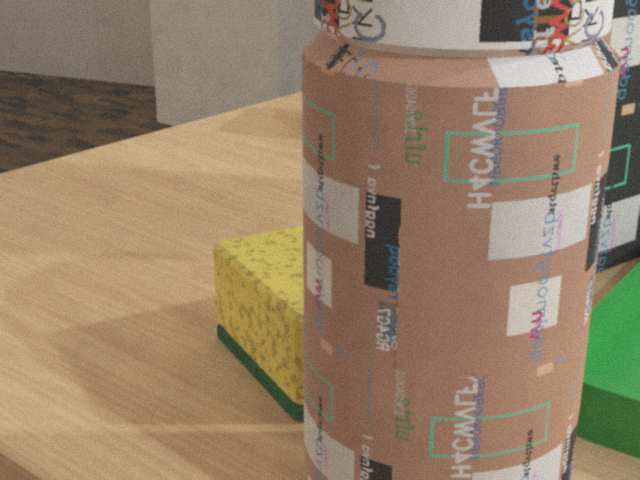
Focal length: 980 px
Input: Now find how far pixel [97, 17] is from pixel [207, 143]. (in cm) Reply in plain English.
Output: Pixel [97, 17] lies at a distance from pixel [207, 143] of about 367.8 centimeters.
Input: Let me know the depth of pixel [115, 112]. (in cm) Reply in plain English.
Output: From the lens, pixel [115, 112] is about 369.6 centimeters away.
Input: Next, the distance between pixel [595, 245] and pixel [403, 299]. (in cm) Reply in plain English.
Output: The straight-line distance between pixel [595, 245] and pixel [403, 299] is 5.0 centimeters.
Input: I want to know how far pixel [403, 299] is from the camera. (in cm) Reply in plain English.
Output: Pixel [403, 299] has a depth from the camera of 21.7 centimeters.
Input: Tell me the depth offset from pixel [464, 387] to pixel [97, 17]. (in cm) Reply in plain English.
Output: The range offset of pixel [97, 17] beyond pixel [464, 387] is 385.7 centimeters.
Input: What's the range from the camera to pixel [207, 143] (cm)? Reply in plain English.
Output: From where the picture was taken, pixel [207, 143] is about 60.9 centimeters away.
